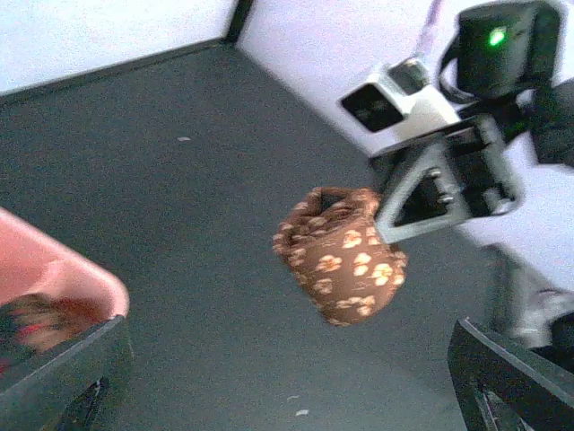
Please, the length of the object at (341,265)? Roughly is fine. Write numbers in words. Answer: Nine centimetres.
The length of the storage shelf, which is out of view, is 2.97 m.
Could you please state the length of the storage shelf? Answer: The storage shelf is 2.97 m long.
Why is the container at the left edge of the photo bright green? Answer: The container at the left edge is pink, not green.
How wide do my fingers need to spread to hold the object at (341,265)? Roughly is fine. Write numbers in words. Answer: Five centimetres.
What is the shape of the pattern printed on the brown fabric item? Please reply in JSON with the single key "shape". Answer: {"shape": "flower"}
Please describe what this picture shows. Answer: A robotic gripper holds a brown fabric item with a light floral pattern above a dark tabletop, with part of a pink container visible at the left and two further gripper fingers at the bottom edge.
